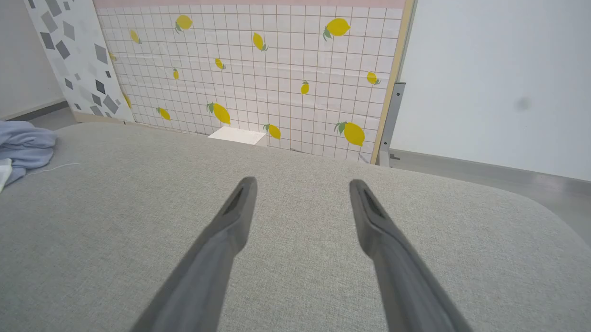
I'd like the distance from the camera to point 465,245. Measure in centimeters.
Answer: 28.0 centimeters.
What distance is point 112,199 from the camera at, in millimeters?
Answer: 319 millimeters.
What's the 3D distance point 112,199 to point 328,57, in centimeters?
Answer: 73.3 centimeters.
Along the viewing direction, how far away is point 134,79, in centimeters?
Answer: 111.2 centimeters.
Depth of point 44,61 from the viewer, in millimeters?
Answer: 1484 millimeters.
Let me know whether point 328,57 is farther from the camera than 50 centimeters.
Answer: Yes.
